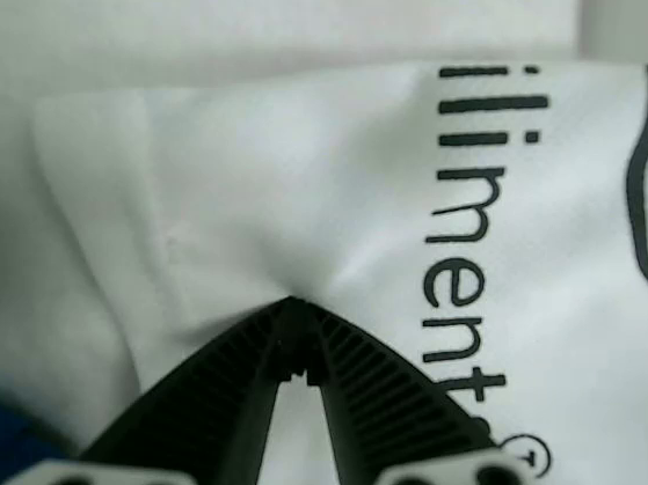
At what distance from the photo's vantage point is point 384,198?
5.69 inches

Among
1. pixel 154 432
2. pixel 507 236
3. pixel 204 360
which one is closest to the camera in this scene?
pixel 154 432

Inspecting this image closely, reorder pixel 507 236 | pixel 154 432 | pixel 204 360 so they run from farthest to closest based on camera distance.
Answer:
pixel 507 236, pixel 204 360, pixel 154 432

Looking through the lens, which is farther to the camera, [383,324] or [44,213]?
[383,324]

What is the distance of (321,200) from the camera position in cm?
14.1

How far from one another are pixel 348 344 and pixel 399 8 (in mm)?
84

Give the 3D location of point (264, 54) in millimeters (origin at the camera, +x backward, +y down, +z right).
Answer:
(-129, -46, -15)

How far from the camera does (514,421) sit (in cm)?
16.6

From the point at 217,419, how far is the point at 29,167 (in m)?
0.076

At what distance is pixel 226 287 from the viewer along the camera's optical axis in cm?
14.6

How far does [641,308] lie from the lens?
16.3 centimetres

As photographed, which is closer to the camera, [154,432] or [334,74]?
[154,432]

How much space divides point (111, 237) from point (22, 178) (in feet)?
0.079

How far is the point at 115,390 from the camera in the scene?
0.140 m

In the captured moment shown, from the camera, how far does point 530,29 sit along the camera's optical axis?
0.445 feet

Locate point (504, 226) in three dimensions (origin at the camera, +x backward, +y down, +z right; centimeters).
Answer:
(-15.1, -0.5, 5.2)

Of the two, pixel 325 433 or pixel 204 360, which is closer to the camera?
pixel 204 360

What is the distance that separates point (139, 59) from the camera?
4.95 inches

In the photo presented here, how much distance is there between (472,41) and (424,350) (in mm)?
88

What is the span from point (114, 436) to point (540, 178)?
125 millimetres

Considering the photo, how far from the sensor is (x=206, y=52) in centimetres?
12.7

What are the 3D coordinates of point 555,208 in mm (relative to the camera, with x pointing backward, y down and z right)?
(-151, -10, 67)

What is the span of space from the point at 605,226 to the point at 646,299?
0.030 metres
